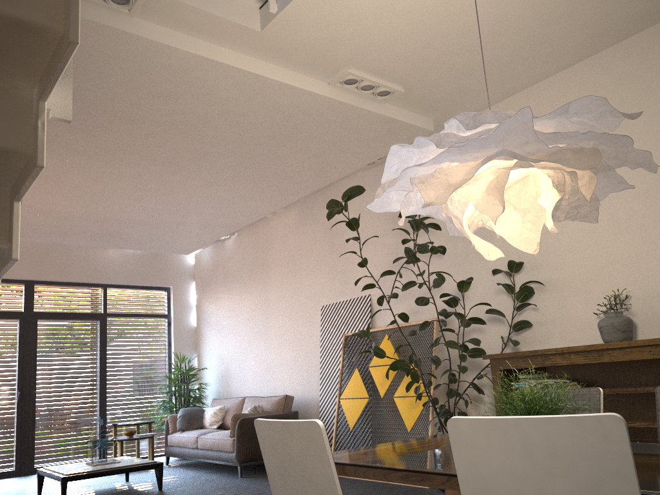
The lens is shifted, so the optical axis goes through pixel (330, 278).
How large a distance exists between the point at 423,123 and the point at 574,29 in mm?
1618

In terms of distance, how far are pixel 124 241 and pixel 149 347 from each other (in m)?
2.02

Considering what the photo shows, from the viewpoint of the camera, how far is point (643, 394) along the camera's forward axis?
4.24 metres

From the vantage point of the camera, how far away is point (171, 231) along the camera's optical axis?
858cm

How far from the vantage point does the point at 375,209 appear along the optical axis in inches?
94.1

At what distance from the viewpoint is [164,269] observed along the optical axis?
10.1 m

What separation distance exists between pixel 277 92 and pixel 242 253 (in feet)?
15.4

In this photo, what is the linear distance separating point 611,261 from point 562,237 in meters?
0.48

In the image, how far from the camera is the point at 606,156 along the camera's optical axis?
2201 millimetres

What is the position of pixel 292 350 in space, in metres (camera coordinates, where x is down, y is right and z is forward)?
(1.00, -0.51, 7.90)

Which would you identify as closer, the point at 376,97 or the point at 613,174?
the point at 613,174

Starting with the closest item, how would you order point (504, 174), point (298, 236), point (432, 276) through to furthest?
point (504, 174), point (432, 276), point (298, 236)

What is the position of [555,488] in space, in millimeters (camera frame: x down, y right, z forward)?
(495, 532, 1345)

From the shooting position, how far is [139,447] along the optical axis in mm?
9148

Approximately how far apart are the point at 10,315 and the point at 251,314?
11.8 feet

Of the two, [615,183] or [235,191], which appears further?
[235,191]

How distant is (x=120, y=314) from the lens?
9636 mm

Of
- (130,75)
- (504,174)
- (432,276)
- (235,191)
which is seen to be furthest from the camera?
(235,191)

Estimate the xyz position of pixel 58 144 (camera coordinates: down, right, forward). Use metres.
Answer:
(-1.28, -2.56, 5.40)

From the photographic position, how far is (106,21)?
3.73 meters

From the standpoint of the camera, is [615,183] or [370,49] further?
[370,49]

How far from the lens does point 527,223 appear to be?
82.7 inches

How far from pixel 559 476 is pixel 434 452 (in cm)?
107
